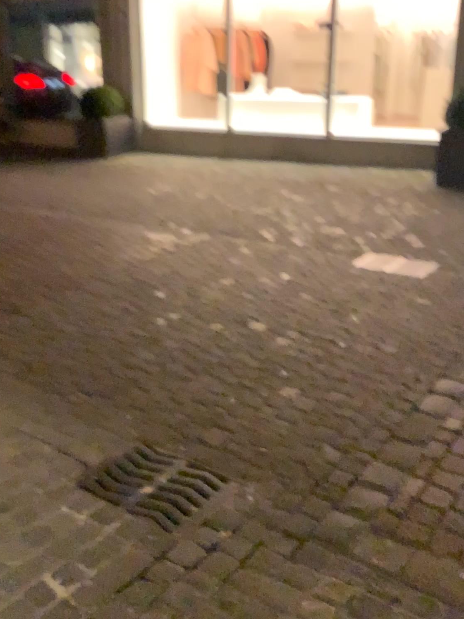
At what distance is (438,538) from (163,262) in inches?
116

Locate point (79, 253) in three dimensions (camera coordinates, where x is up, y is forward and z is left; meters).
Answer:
(0.41, 4.85, 1.13)

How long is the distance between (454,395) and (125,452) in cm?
139

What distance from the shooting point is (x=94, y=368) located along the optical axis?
125 inches

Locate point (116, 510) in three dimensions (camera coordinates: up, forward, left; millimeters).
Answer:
(-664, 2235, 383)

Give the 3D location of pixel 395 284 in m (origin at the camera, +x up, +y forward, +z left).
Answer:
(0.16, 4.16, -1.01)

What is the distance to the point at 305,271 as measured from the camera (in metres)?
4.40

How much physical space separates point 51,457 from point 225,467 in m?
0.65

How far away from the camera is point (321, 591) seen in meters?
1.91

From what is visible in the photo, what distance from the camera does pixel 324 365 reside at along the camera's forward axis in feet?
10.4

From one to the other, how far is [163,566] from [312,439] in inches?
33.2

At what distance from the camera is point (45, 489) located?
91.5 inches

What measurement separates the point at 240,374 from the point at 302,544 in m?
1.12

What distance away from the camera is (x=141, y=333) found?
3.53m

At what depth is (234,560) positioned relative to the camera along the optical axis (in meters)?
2.02

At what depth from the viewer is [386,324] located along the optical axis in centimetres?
357

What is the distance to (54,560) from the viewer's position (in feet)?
6.53

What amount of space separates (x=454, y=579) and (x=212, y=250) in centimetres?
324
